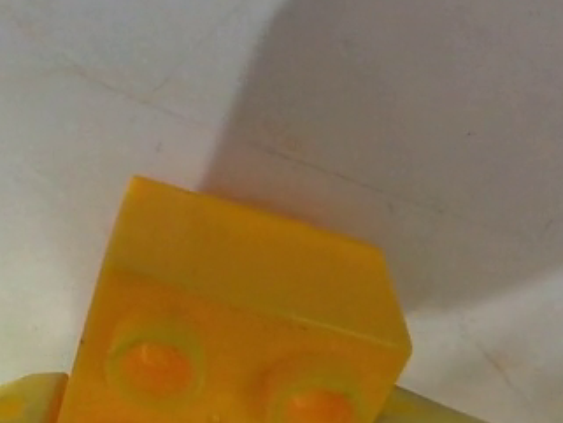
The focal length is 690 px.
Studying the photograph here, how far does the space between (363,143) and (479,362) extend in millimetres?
38

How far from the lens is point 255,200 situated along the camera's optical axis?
88mm

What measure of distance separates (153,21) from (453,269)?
50mm

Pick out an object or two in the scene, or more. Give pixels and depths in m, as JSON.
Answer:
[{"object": "yellow brick", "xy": [232, 348], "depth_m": 0.071}]

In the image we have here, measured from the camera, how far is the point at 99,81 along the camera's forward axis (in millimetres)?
79

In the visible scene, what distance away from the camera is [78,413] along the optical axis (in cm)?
7.5

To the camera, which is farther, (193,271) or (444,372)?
(444,372)

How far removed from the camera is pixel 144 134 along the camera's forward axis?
8.2 centimetres

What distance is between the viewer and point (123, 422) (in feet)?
0.246

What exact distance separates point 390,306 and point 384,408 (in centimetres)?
1.3

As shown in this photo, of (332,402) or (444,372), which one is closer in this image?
(332,402)

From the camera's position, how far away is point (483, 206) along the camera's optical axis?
0.091 metres

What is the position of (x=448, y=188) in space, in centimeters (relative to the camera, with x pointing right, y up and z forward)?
(2.0, 0.3, 8.9)

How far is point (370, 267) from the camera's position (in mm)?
84

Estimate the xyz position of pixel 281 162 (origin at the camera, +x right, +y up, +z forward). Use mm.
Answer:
(0, 6, 86)

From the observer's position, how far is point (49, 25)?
0.075 metres

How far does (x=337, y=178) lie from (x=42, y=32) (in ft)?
0.130
